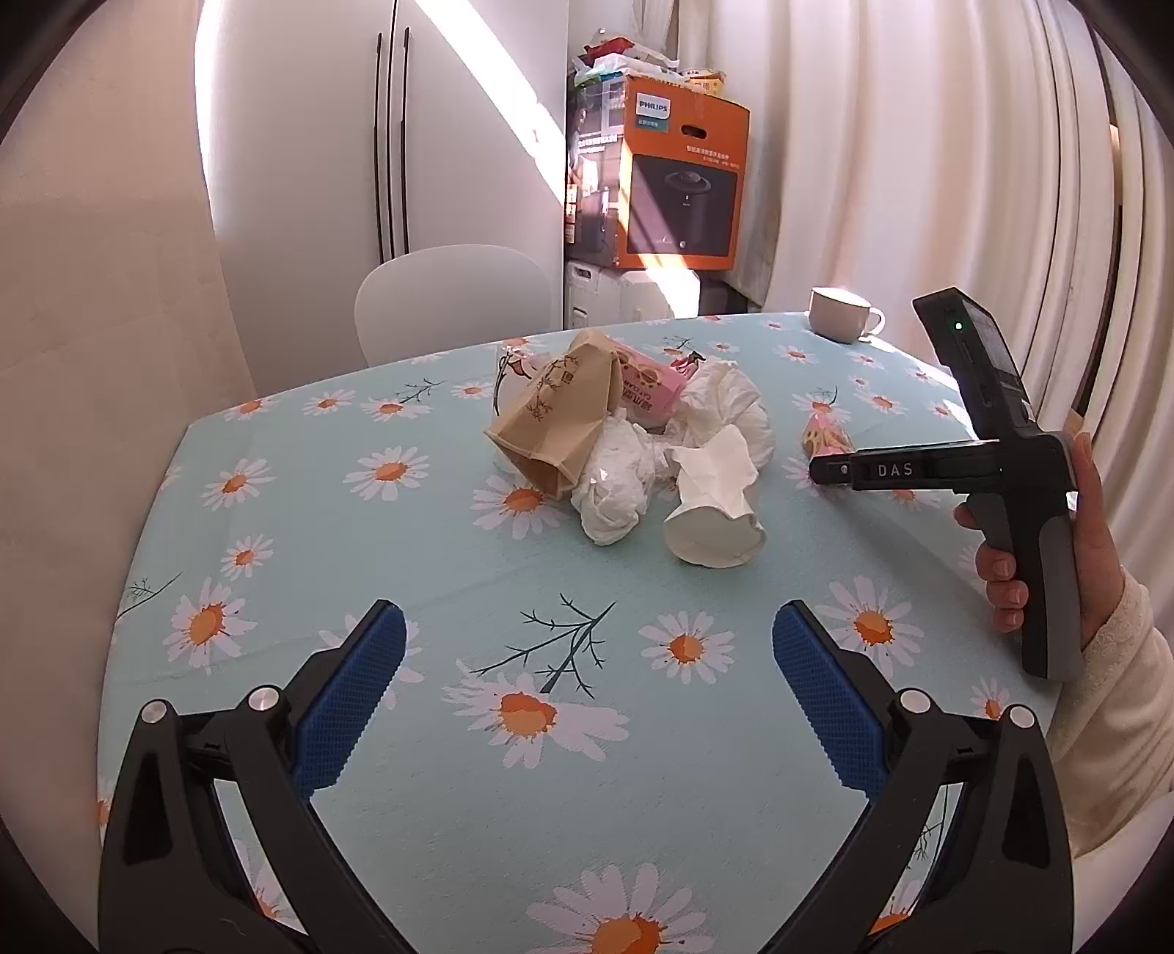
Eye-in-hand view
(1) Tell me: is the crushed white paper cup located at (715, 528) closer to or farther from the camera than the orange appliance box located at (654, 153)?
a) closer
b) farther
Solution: a) closer
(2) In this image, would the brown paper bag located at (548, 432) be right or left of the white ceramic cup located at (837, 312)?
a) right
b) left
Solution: b) left
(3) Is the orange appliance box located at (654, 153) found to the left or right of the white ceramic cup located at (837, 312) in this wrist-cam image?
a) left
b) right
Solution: a) left
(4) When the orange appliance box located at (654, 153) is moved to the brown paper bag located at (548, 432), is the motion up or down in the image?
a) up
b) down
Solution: b) down
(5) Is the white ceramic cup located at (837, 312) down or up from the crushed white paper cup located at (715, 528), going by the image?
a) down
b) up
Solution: b) up
